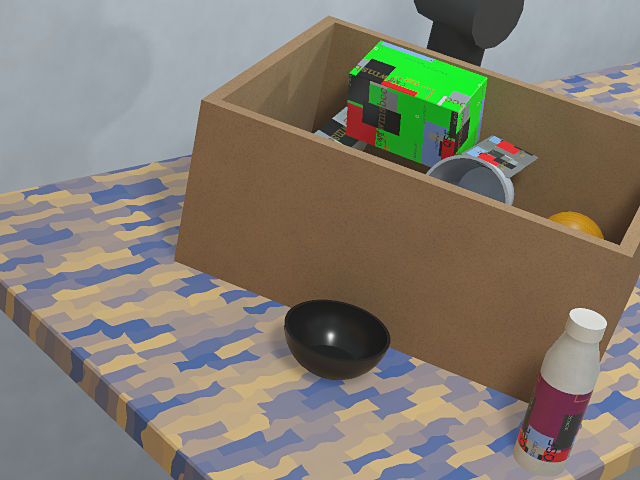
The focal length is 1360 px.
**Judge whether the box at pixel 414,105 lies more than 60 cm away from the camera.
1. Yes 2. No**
1.

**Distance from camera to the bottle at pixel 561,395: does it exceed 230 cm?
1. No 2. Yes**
1.

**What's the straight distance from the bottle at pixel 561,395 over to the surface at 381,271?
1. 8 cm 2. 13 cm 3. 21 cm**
3.

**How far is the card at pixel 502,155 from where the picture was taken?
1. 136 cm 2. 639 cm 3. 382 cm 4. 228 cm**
1.

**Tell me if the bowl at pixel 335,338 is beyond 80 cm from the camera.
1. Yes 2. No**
1.

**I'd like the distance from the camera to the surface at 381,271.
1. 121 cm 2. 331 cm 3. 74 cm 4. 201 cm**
1.

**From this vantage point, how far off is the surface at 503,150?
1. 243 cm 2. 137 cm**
2.

